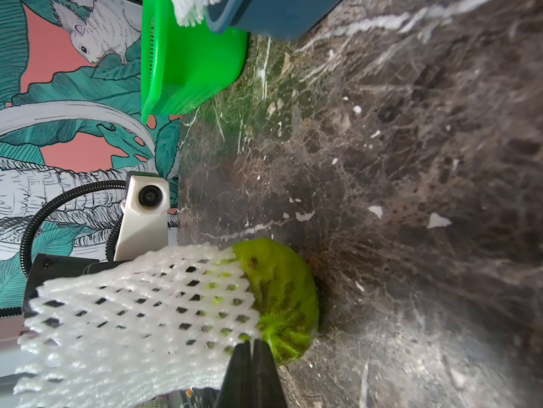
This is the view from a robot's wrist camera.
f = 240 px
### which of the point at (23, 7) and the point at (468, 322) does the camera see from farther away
Measured from the camera, the farther of the point at (23, 7) and the point at (468, 322) is the point at (23, 7).

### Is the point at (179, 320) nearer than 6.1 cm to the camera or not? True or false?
false

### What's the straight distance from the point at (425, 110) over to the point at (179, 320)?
A straight line from the point at (425, 110) to the point at (179, 320) would be 14.2 cm long.

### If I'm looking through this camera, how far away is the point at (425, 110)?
Relative to the camera, the point at (425, 110) sits at a depth of 11.3 cm.

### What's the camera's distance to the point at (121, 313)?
Relative to the camera, the point at (121, 313) sits at a depth of 10.7 cm.

